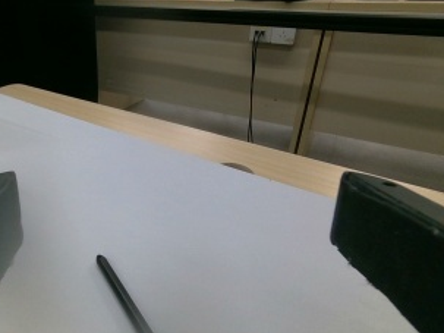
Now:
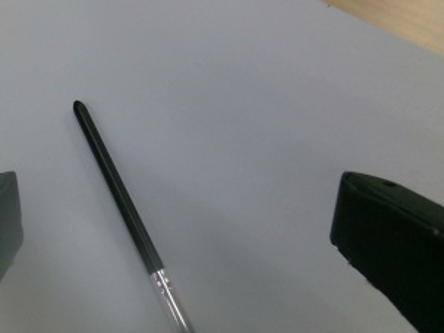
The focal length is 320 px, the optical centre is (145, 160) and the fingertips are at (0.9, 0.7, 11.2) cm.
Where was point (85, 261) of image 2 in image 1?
out of view
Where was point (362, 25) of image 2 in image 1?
[297, 190]
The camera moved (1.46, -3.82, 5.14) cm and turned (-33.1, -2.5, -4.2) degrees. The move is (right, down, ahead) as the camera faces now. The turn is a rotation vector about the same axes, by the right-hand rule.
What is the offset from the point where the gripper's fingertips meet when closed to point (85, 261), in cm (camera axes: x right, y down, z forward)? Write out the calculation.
Match in image 1: out of view, so can't triangulate
Estimated depth: about 14.4 cm
Right of the camera = (x - centre x) * depth / focal length = (85 - 145) * 14.4 / 320 = -2.7 cm
Down from the camera = (y - centre y) * depth / focal length = (261 - 160) * 14.4 / 320 = 4.5 cm
From the fingertips = (right, down, depth) - fingertips = (-2.7, 4.5, 14.4) - (0.9, 0.7, 11.2) = (-3.6, 3.8, 3.2) cm
Between the fingers? no
